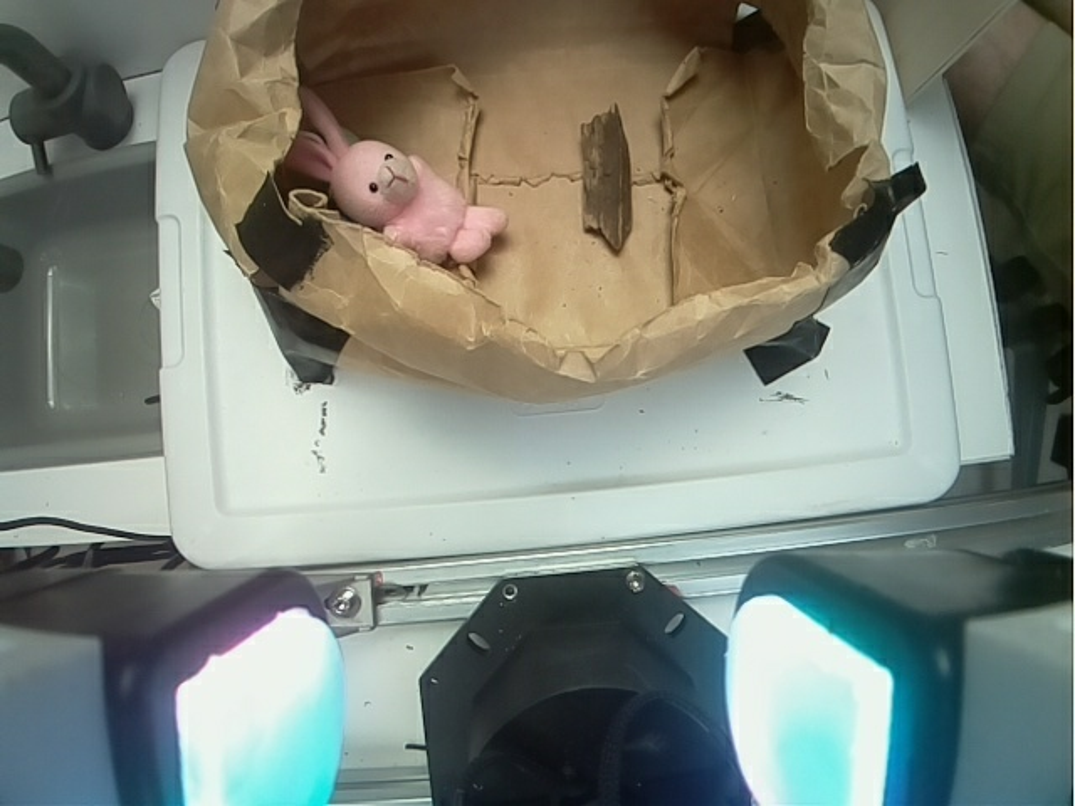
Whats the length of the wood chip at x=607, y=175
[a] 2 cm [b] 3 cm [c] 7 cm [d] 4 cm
c
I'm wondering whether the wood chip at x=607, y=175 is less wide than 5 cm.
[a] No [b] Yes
b
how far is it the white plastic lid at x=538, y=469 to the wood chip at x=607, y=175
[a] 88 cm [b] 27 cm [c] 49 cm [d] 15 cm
d
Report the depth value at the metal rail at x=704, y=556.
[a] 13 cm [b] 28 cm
b
